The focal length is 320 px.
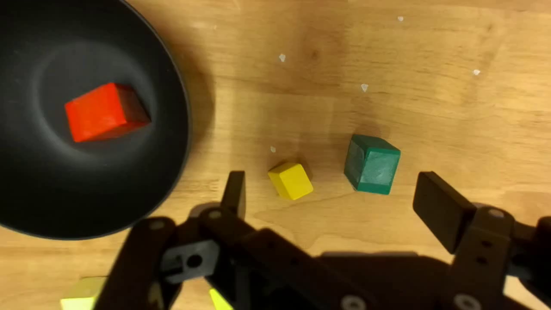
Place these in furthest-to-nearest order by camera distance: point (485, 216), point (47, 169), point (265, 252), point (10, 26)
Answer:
point (47, 169) > point (10, 26) > point (485, 216) > point (265, 252)

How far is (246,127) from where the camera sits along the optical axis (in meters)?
0.267

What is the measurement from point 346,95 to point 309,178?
3.12 inches

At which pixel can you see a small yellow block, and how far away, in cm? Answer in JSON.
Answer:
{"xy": [291, 181], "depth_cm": 26.3}

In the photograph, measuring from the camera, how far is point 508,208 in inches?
12.02

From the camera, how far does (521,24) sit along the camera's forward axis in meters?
0.254

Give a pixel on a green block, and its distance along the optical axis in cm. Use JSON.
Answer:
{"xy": [375, 165], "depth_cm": 24.0}

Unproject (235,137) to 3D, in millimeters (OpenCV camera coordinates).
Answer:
(-36, -16, 269)

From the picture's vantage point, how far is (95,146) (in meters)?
0.259

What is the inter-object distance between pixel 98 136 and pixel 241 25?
13.4 centimetres

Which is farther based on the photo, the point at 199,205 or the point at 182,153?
the point at 199,205

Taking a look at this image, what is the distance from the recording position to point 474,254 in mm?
87

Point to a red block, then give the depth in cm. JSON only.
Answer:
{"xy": [101, 112], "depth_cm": 21.9}

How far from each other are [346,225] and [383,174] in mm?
81

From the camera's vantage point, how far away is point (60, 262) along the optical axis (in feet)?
0.972

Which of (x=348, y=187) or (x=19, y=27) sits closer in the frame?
(x=19, y=27)

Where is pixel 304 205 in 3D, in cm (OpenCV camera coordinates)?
(2.6, 4.5, 29.2)

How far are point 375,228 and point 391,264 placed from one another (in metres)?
0.225

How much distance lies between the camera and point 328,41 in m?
0.250

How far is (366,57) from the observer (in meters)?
0.255
